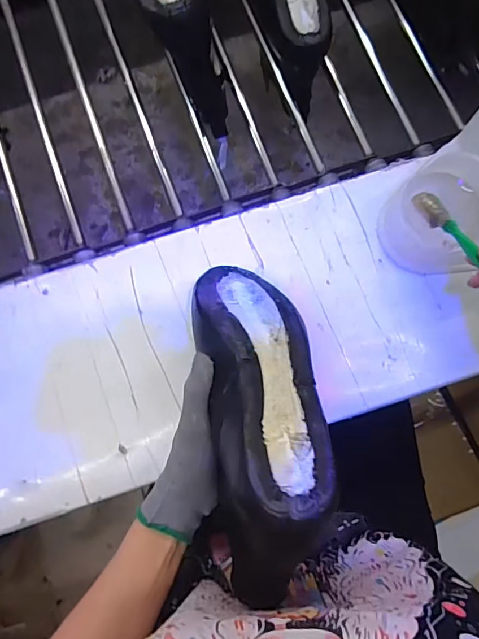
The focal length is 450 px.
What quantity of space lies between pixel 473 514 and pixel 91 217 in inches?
49.36

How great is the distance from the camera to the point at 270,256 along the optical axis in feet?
1.515

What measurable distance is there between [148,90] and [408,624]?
0.744 m

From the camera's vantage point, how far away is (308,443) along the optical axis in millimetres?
294

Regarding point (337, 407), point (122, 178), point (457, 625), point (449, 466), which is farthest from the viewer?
point (449, 466)

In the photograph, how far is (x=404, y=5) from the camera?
0.517 m

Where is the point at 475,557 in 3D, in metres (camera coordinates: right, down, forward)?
(0.641, 0.645, 1.226)

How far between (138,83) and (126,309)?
1.471 ft

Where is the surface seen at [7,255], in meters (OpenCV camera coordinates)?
(-0.346, -0.097, 0.678)

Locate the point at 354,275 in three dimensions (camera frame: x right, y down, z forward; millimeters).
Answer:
(118, -45, 455)

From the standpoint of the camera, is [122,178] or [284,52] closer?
[284,52]

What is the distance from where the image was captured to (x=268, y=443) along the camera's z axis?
291 millimetres

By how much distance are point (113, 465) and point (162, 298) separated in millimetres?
166

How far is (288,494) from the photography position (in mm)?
267

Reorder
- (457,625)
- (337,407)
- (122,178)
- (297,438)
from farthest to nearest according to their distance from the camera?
(122,178)
(337,407)
(297,438)
(457,625)

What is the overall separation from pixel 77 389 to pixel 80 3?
58.8 cm

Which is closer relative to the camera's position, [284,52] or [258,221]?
[258,221]

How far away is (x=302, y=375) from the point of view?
13.16 inches

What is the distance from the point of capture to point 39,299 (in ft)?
1.523

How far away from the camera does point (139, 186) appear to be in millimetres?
693

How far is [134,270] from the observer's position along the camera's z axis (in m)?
0.466

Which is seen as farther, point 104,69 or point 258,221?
point 104,69

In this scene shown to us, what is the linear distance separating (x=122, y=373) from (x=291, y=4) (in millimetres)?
436
